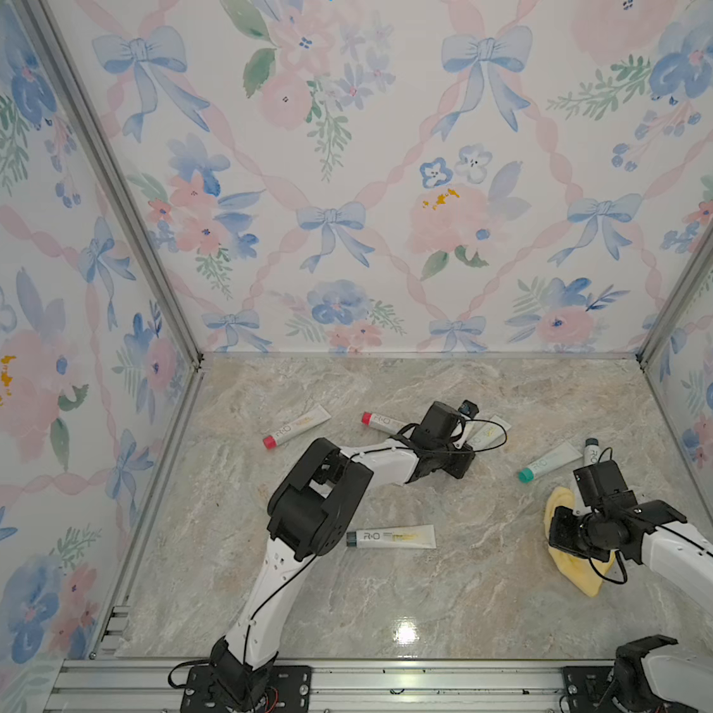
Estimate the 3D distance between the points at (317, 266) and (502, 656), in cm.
85.9
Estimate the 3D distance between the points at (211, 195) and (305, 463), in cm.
63.6
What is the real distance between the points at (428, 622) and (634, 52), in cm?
100.8
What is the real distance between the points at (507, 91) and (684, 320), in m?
0.674
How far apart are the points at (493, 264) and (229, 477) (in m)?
0.744
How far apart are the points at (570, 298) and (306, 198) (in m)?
0.645
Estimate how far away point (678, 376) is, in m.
1.150
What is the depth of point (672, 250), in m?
1.029
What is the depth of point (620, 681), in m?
0.682
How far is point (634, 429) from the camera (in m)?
1.088
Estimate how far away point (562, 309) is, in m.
1.160
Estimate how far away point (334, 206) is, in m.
0.961
